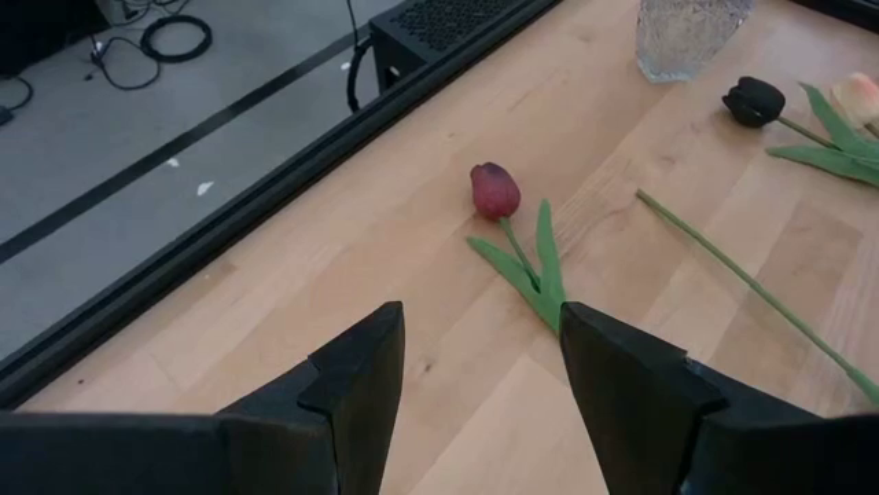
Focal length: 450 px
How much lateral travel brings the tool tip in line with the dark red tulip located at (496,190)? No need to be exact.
3 cm right
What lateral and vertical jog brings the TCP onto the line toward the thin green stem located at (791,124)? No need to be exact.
30 cm right, then 3 cm up
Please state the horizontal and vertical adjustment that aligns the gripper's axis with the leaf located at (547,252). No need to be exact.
6 cm right, then 5 cm down
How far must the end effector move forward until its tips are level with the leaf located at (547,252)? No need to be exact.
20 cm
